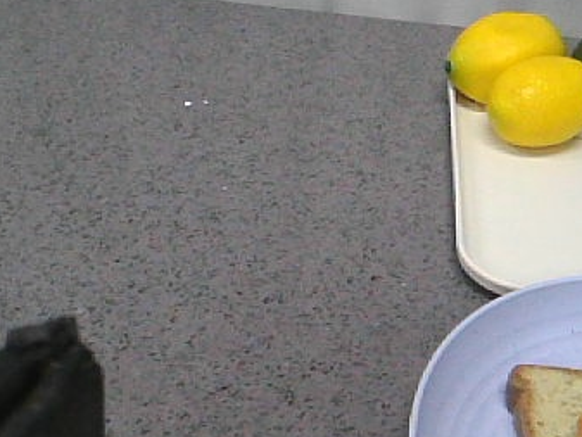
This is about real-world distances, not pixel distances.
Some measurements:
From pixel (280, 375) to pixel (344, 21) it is 40.9 centimetres.
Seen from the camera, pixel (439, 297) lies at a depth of 42.4 centimetres.
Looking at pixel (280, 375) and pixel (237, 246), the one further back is pixel (237, 246).
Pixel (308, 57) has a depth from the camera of 64.6 centimetres.
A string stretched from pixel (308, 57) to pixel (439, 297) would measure 28.2 centimetres.
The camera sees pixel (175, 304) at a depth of 41.5 centimetres.
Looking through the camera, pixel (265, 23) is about 69.7 centimetres away.
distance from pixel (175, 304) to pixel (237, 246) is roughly 5.4 centimetres
